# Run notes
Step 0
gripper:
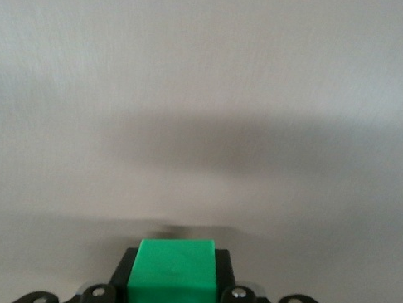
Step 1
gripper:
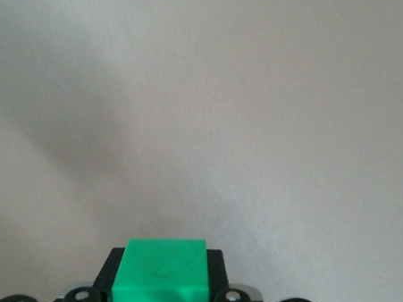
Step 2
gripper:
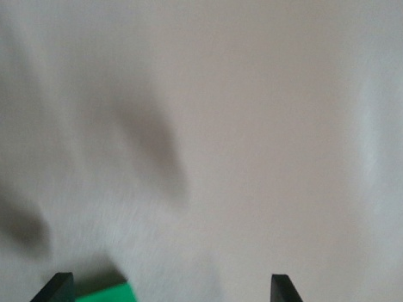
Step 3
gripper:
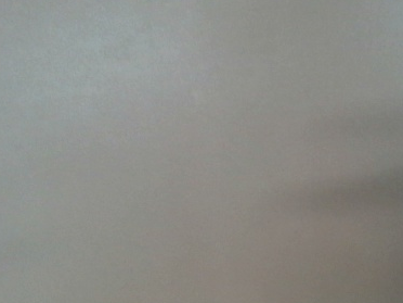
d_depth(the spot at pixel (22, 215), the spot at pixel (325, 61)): 8.9 centimeters
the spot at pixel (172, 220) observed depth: 61.7 centimeters
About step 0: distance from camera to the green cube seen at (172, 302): 12.3 centimeters
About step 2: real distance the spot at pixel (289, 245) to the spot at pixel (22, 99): 19.9 centimeters
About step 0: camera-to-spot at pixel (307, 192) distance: 17.6 centimeters
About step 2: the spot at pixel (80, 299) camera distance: 17.7 centimeters
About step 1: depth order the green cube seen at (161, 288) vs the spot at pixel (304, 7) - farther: The spot at pixel (304, 7)
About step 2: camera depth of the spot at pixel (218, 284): 22.4 centimeters
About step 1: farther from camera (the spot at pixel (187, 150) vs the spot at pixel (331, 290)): The spot at pixel (331, 290)
